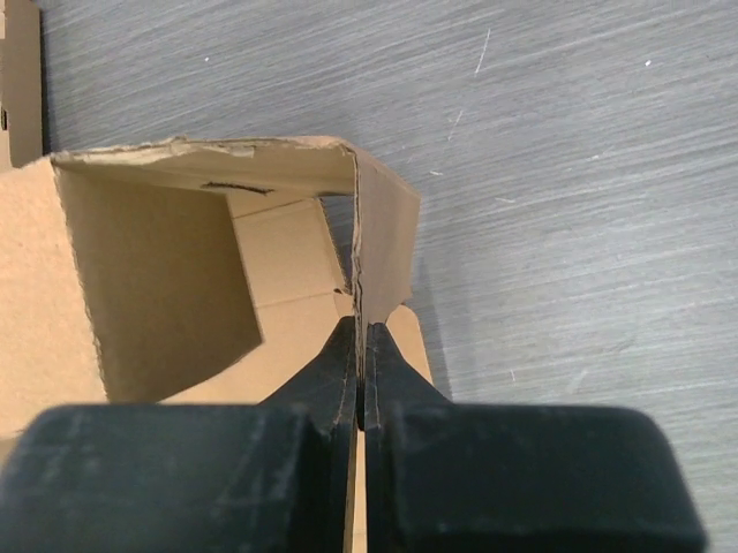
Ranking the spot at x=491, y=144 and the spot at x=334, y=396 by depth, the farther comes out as the spot at x=491, y=144.
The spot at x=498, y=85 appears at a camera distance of 28 centimetres.
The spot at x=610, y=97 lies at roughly 27 centimetres from the camera.
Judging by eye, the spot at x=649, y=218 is 27 centimetres from the camera.
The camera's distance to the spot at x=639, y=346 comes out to 28 centimetres.
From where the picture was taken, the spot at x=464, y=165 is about 29 centimetres away.
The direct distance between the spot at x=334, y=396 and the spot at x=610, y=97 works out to 28 centimetres.
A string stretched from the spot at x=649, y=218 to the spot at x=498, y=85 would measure 12 centimetres.
